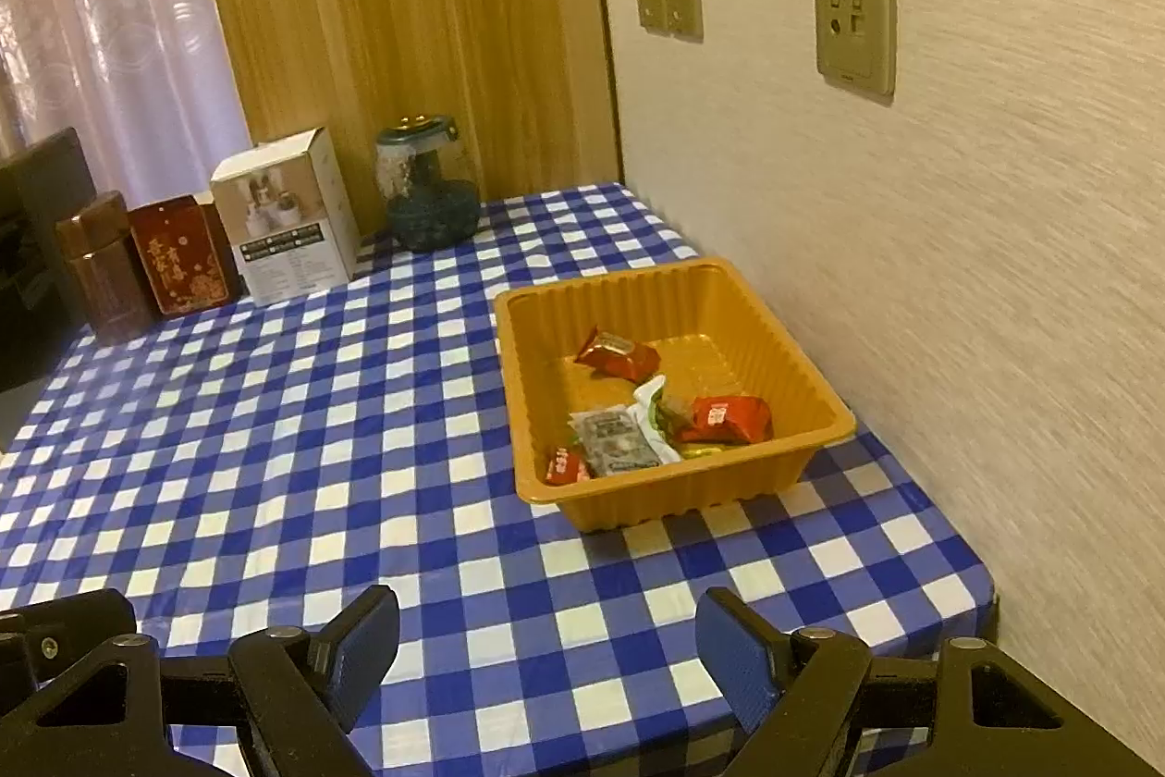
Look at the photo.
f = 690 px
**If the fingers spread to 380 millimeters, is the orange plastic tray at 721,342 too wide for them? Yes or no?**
no

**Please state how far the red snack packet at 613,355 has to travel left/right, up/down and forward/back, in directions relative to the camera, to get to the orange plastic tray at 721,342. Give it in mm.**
right: 99, up: 15, forward: 17

